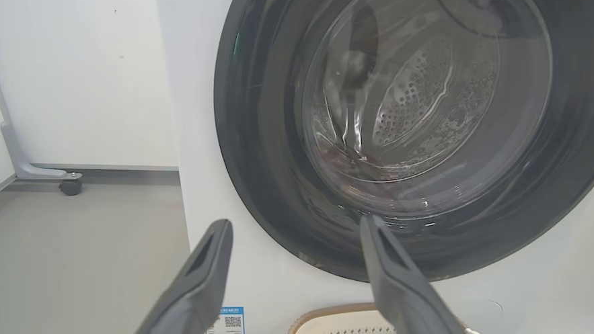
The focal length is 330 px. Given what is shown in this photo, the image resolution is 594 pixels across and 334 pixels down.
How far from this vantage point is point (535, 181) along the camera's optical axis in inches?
16.59

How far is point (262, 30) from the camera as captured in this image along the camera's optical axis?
0.317 metres

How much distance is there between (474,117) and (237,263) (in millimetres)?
378

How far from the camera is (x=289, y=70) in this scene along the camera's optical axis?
0.365 metres

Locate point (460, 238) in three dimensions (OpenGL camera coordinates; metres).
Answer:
(0.214, -0.095, -0.447)

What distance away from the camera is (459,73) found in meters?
0.420

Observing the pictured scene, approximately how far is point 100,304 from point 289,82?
1.997 feet

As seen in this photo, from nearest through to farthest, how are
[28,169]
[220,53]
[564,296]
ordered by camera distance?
[220,53], [564,296], [28,169]

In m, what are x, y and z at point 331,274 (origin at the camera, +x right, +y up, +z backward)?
(0.052, -0.160, -0.503)

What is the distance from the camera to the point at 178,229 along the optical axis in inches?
34.67

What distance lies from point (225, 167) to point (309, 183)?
106 millimetres

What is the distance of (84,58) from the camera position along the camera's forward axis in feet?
2.622

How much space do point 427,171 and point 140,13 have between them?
71.0 centimetres

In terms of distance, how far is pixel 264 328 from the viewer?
0.545 m

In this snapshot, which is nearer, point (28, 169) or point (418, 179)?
point (418, 179)

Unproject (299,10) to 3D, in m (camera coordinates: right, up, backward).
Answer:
(0.002, 0.152, -0.325)

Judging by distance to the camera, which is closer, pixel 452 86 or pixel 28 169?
pixel 452 86

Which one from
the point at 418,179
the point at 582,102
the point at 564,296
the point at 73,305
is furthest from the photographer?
the point at 564,296

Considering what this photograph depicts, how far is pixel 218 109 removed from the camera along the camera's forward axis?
0.350m

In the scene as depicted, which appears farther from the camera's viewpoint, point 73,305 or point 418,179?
point 73,305

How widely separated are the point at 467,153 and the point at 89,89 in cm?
86.9

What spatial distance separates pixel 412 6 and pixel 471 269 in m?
0.350

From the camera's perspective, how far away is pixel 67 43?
778 mm
